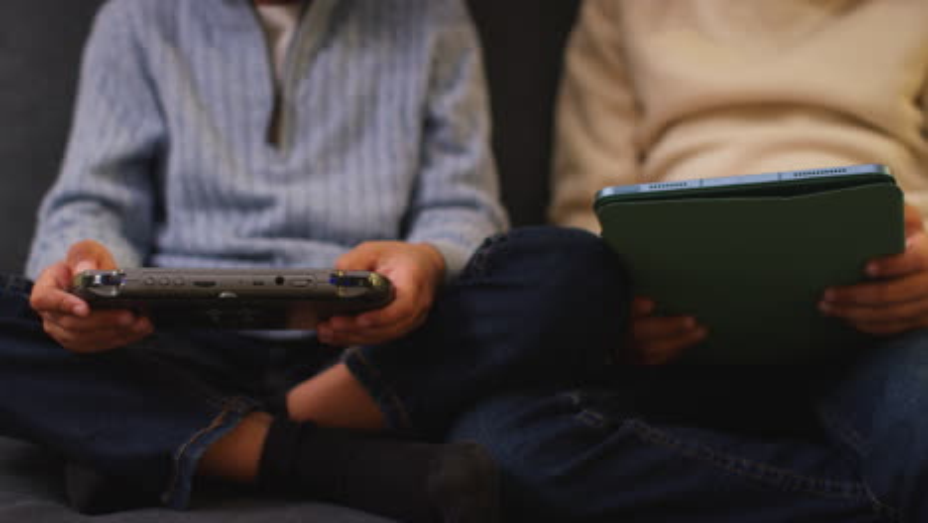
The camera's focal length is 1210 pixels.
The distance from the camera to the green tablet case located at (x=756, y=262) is 84.3 centimetres.
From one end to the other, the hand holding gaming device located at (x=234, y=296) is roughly 20.4 centimetres.
